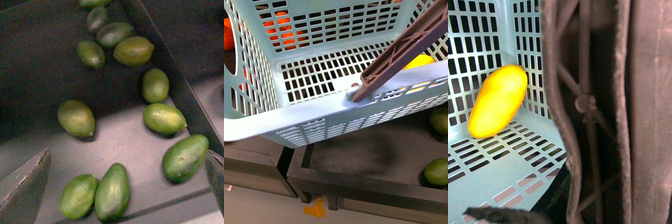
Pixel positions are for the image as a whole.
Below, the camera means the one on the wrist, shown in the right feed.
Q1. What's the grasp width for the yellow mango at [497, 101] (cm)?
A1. 5.8

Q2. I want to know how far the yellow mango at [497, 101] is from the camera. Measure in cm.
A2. 28.6

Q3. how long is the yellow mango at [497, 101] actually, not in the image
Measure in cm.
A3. 11.5

